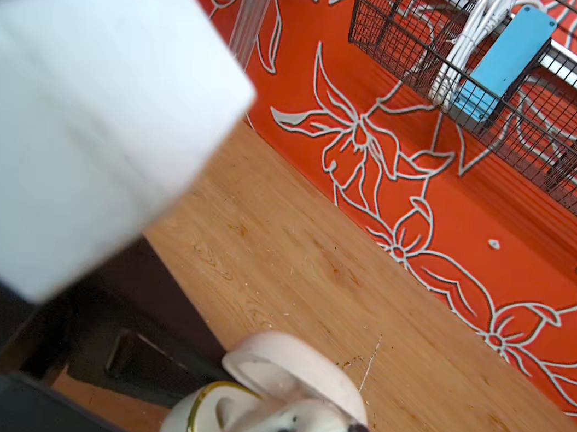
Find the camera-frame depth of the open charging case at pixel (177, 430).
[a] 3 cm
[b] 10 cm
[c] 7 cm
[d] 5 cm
b

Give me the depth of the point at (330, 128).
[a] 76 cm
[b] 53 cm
a

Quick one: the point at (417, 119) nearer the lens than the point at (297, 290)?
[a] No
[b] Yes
a

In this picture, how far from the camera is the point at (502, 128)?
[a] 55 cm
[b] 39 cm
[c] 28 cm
a

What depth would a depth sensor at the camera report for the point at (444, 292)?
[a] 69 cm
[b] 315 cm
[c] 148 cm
a

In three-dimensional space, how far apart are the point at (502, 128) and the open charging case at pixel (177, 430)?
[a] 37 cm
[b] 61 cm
b

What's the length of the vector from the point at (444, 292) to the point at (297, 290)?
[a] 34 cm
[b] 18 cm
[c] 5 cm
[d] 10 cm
a

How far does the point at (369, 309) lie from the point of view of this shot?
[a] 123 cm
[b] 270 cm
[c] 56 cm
c

